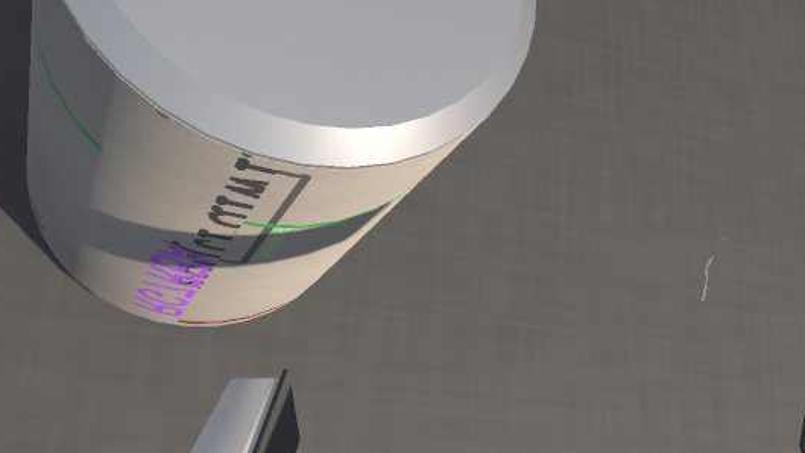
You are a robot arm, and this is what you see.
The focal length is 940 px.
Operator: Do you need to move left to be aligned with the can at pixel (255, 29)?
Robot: yes
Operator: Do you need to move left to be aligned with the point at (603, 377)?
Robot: no
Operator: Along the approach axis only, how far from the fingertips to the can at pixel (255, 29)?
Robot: 2.9 centimeters along the approach axis.
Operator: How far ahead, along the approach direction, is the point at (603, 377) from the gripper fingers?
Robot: I'd say 11.1 centimeters.
